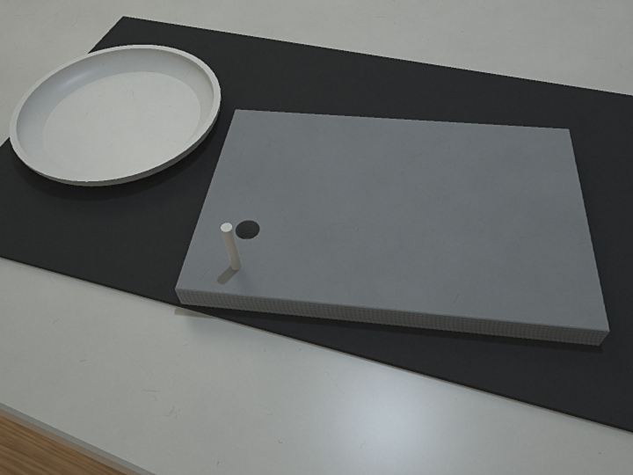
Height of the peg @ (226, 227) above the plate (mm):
30
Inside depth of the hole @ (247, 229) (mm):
12
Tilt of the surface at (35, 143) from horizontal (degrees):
28
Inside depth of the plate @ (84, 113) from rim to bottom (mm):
11
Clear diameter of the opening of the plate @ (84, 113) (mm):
123
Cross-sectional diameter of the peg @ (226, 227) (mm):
5
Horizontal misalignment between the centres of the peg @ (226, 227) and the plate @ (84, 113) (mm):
152
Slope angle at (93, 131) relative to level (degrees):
0
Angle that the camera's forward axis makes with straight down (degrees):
38
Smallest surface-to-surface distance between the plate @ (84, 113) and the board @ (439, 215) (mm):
11
